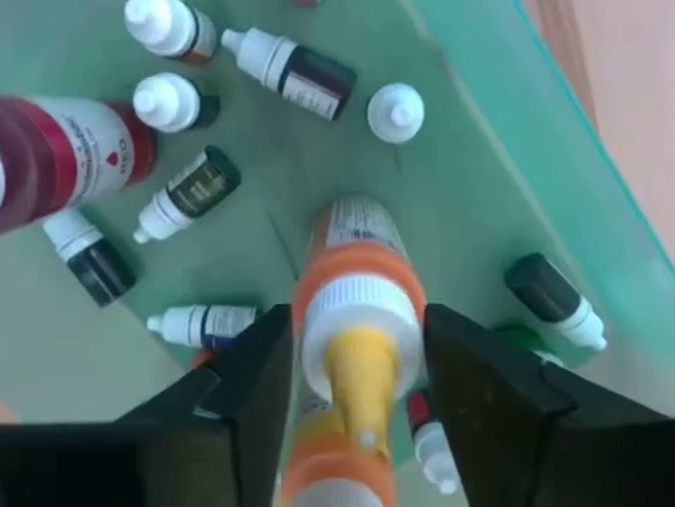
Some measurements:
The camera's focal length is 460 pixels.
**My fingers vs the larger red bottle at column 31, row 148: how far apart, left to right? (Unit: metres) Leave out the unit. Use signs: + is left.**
0.084

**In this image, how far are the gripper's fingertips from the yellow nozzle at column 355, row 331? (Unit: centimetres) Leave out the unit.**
1.3

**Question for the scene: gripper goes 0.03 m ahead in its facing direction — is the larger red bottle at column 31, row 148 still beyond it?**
no

